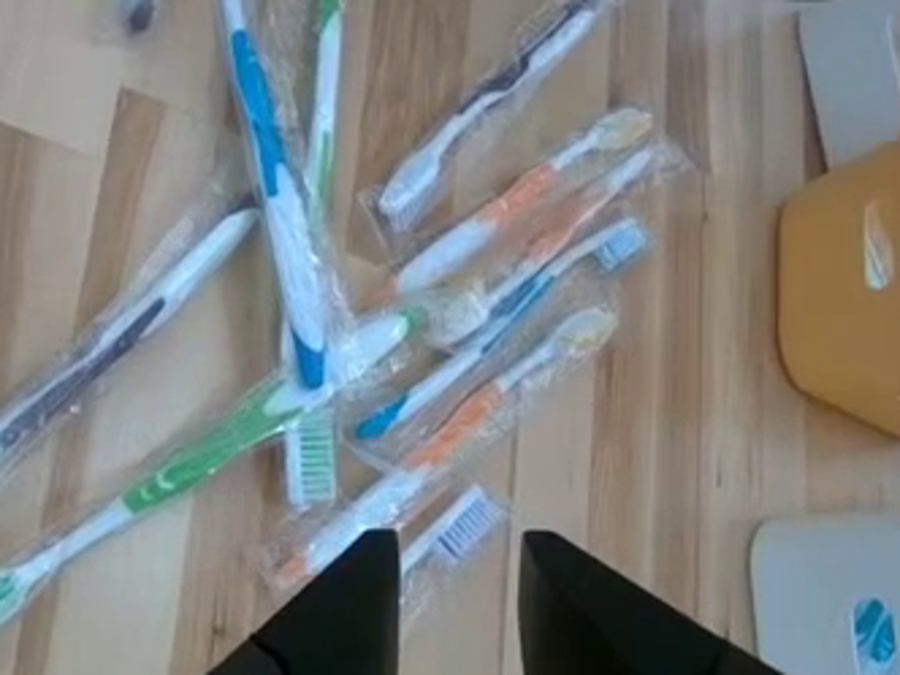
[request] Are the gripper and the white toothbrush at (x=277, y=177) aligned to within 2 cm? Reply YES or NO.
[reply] NO
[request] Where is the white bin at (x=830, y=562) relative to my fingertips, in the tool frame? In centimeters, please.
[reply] 19.6 to the right, then 14.8 down, then 25.6 forward
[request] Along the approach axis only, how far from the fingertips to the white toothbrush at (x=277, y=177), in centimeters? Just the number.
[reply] 18.6
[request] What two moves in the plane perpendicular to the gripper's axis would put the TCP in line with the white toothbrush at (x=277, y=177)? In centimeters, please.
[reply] 4.2 to the left, then 2.9 up
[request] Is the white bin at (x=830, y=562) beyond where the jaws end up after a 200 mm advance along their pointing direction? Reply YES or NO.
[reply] YES
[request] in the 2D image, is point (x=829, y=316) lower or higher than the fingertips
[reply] higher
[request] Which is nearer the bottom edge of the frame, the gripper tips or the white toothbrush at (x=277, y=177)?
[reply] the gripper tips
